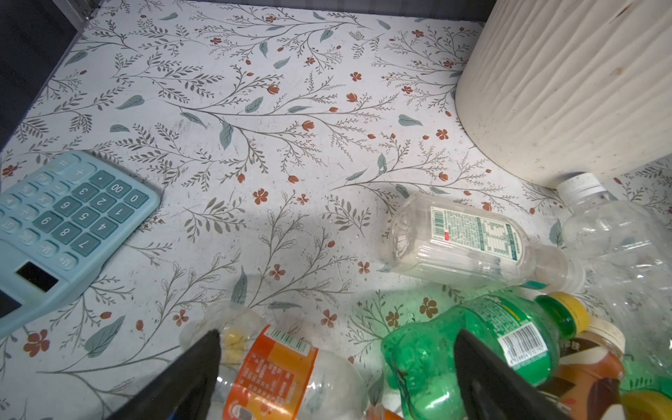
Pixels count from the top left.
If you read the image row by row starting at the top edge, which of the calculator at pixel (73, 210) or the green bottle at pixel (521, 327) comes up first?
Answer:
The calculator
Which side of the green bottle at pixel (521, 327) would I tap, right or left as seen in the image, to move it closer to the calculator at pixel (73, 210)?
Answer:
Right
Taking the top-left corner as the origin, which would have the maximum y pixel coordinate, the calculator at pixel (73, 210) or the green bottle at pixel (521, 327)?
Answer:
The green bottle
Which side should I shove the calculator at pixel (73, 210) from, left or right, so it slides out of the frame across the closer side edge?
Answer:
Right
